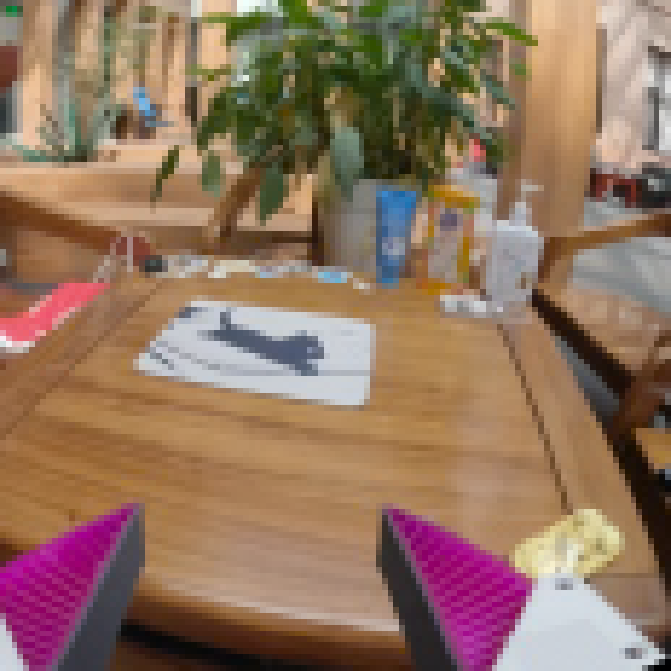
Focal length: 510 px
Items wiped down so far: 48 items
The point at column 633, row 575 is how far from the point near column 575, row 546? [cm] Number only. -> 7.0
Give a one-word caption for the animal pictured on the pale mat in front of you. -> Cat
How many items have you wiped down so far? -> I have wiped down 48 items so far.
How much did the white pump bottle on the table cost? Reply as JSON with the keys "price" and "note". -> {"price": null, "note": "I can't tell the price of the bottle from a photo."}
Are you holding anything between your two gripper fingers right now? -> No, there is nothing between my gripper fingers.
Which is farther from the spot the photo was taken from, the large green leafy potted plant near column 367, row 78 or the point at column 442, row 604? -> large green leafy potted plant near column 367, row 78
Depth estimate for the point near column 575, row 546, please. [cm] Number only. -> 33.7
